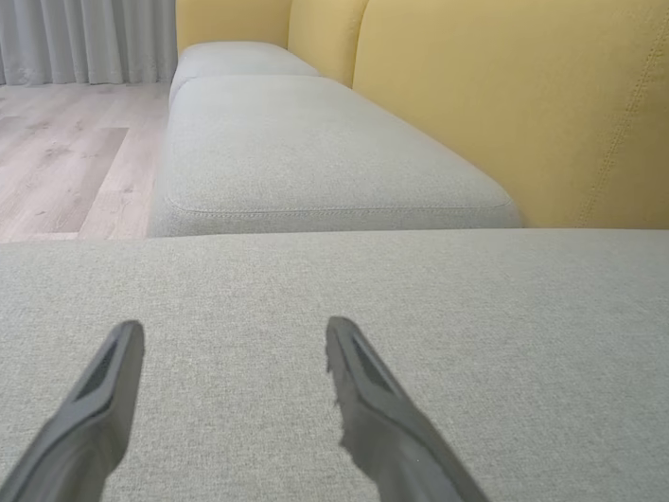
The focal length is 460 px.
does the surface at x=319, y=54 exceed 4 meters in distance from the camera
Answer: no
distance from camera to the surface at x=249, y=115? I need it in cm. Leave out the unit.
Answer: 98.3
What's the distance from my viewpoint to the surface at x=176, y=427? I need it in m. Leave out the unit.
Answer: 0.242
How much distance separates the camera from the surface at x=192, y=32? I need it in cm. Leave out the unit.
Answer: 264.6
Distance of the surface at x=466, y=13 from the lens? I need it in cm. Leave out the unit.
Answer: 102.1
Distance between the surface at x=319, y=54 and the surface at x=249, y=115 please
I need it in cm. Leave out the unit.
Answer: 117.1
